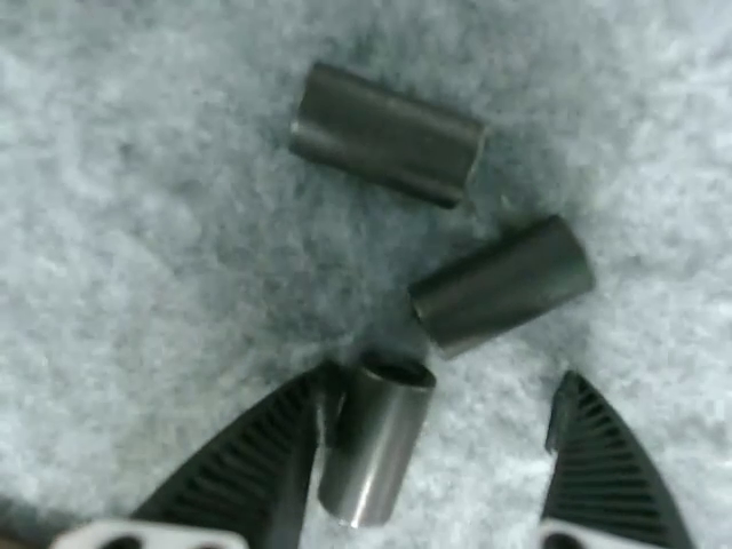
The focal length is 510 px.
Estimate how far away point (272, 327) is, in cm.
10.7
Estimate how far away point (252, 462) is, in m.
0.089
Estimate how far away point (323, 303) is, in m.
0.106
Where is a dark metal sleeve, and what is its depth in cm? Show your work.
Location: (415, 148)
Endpoints: (299, 105), (472, 169)
Size in pixels = sqrt((472 - 299)**2 + (169 - 105)**2) = 184 px
Real size ~ 3.1 cm
Depth = focal length * real size / size in pixels = 510 * 3.1 / 184 = 8.6 cm
